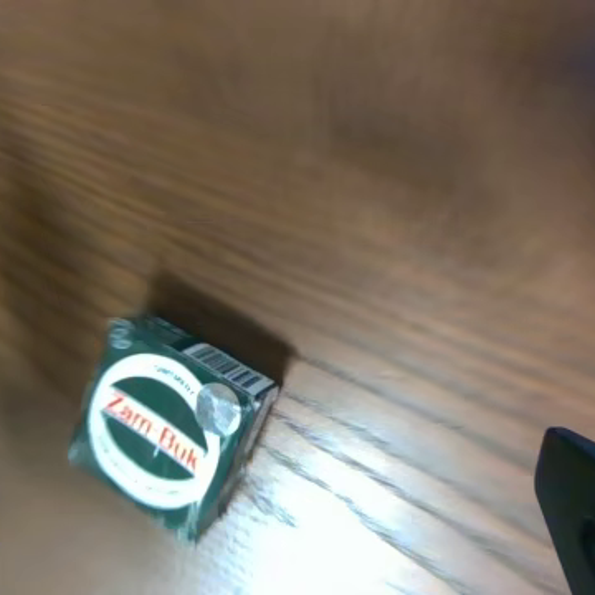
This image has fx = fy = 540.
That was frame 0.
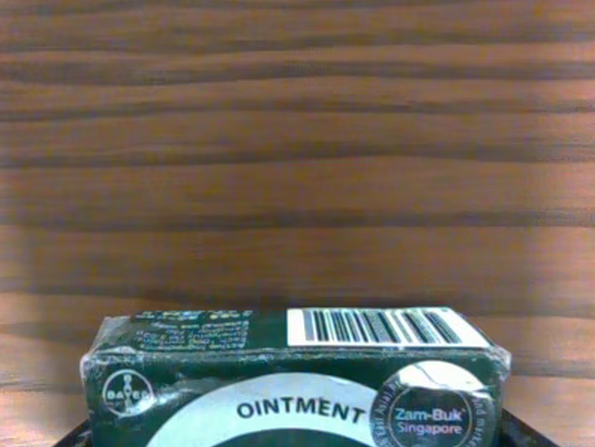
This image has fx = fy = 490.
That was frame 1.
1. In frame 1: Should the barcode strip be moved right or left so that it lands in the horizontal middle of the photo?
Left
